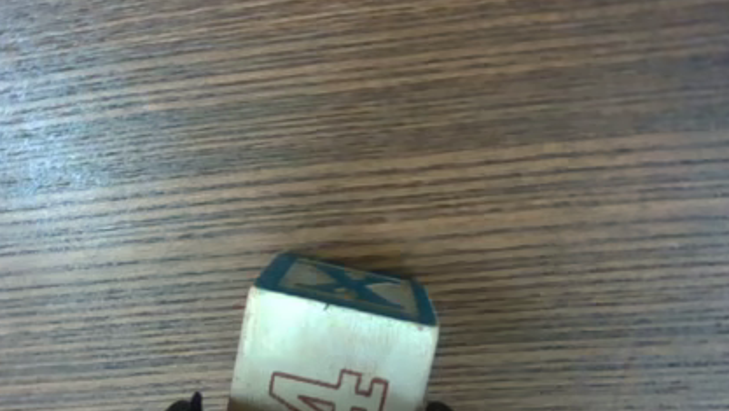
Depth of the spot at (86, 140) from the viewer? Measure in m. Just the number. 0.114
Quick one: depth of the spot at (217, 348)? Measure in m. Just the number. 0.118
I want to know how far the spot at (257, 21) is from the camera. Measure in m. Just the number. 0.110
Can you tell how far the spot at (472, 86) is from the camera? Measure in m. Just the number. 0.111
